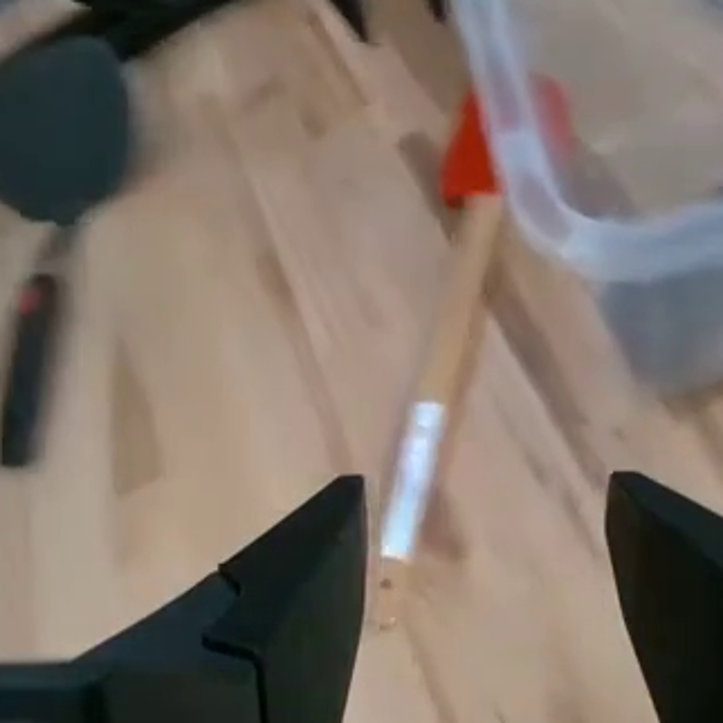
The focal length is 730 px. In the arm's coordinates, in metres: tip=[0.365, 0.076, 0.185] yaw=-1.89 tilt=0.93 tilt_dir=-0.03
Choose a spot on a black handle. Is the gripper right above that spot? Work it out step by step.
Black handle: pixel (39, 304)
Going straight down, the gripper lands at: (649, 666)
Error right in the image ≈ -0.319 m
Error up in the image ≈ 0.213 m
Image right, in the arm's axes = (cos(yaw), sin(yaw)) = (cos(-1.89), sin(-1.89)) = (-0.314, -0.949)
Image up, in the arm's axes = (-sin(yaw), cos(yaw)) = (0.949, -0.314)
Move = error right × image right + error up × image up = -0.319 × (-0.314, -0.949) + 0.213 × (0.949, -0.314) = (0.302, 0.236) m
Goal = tip + move = (0.365, 0.076) + (0.302, 0.236) = (0.667, 0.312) m
Length of the move = √(0.302² + 0.236²) = 0.383 m
Lined up (within 0.02 m)? 0.383 ≥ 0.02, so no
